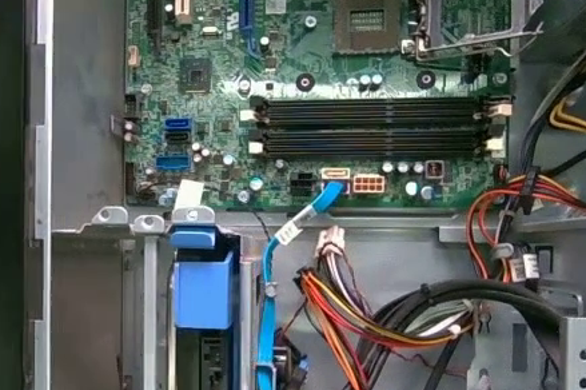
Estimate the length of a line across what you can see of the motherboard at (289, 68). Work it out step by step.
Actual size ≈ 25.0 cm
Endpoints: (126, 68), (510, 68)
Size in pixels = 510 - 126 = 384 px
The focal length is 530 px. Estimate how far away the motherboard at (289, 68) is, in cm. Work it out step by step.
Distance = focal length · actual size / size in pixels = 530 · 25.0 / 384 = 34.5 cm
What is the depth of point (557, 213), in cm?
28.6
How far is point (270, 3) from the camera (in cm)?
35.1
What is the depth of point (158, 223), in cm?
21.3
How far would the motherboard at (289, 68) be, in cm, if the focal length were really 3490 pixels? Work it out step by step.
Distance = focal length · actual size / size in pixels = 3490 · 25.0 / 384 = 227.2 cm
